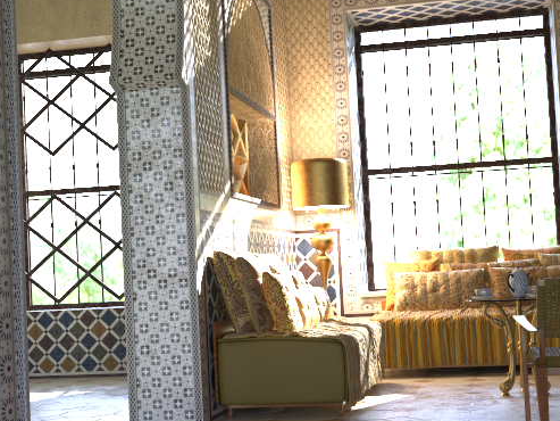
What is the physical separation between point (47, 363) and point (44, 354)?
0.14 m

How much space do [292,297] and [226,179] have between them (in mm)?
1535

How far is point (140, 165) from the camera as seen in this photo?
367 inches

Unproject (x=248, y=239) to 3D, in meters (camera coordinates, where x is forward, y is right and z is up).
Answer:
(11.30, -0.36, -0.33)

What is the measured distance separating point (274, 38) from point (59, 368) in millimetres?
5714

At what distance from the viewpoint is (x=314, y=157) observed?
46.2 ft

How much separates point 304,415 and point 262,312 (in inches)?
41.3

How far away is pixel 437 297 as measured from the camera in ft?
42.1

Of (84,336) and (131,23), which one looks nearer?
(131,23)

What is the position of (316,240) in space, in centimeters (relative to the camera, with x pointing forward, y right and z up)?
(1308, 47, -39)

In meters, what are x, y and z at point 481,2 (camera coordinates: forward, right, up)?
(14.02, 2.80, 2.89)

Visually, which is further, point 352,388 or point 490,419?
point 352,388

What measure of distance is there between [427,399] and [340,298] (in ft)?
12.7

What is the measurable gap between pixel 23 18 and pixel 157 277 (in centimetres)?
736

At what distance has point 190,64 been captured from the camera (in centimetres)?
947

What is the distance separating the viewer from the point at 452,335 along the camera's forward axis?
40.1ft

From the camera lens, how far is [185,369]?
29.9ft

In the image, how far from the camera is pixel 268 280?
9.50 metres

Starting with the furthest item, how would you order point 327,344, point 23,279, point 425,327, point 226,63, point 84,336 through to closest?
point 84,336 → point 425,327 → point 226,63 → point 327,344 → point 23,279

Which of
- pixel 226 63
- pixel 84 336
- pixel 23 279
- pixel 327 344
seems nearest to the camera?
pixel 23 279

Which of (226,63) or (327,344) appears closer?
(327,344)

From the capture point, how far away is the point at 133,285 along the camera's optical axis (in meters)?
9.27

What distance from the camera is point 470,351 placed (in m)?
12.2
